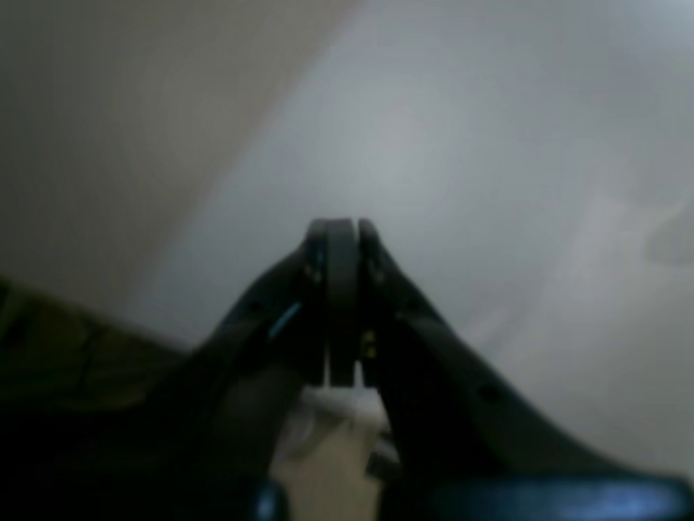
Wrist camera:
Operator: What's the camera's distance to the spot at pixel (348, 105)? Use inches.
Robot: around 9.2 in
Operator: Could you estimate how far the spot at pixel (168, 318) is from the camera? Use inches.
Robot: around 9.5 in
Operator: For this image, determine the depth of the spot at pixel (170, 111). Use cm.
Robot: around 26.7 cm
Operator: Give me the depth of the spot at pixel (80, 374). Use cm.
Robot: around 48.4 cm
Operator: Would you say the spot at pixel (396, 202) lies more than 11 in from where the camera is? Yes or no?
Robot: no
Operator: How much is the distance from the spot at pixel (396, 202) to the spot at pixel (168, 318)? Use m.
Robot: around 0.156 m
